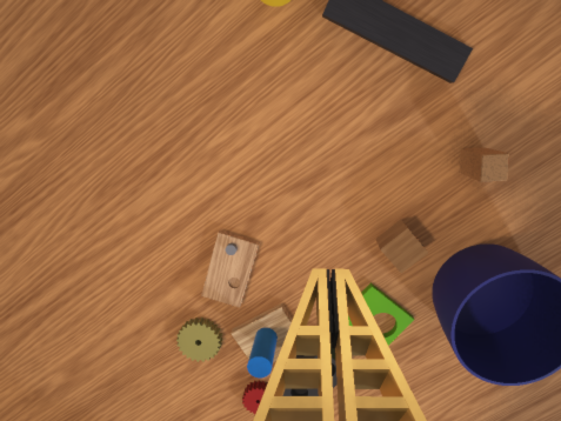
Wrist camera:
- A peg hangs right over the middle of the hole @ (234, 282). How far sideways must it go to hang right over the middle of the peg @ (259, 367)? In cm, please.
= 7.7
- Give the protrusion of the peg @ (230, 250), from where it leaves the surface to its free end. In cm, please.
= 0.7
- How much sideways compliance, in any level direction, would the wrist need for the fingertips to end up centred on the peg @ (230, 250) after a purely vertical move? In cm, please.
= 13.8
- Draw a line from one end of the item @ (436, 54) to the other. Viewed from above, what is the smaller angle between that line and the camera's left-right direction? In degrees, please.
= 25
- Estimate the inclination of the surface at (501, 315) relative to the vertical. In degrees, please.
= 90
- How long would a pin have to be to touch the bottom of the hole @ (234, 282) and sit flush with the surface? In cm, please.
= 0.4
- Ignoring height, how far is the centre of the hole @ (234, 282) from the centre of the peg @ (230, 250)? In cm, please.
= 4.2
